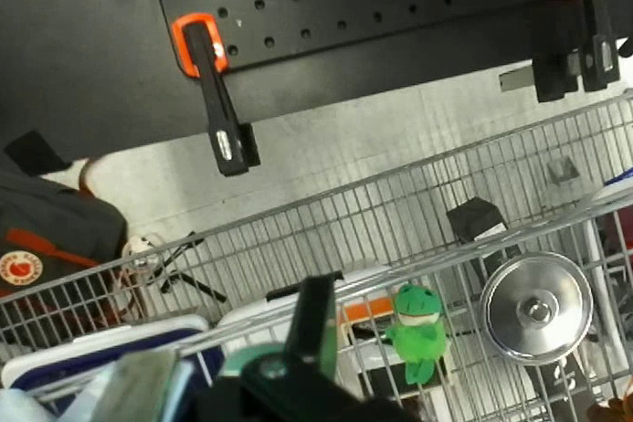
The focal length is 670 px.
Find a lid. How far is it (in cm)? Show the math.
Position in the image: (535, 297)
Edges: (481, 308), (592, 308)
Apparent size = 592 - 481 = 111 px
True size ≈ 9.9 cm
Depth = focal length × true size / apparent size = 670 × 9.9 / 111 = 59.8 cm
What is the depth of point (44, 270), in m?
1.122
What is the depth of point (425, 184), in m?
1.233
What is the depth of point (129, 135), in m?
0.482
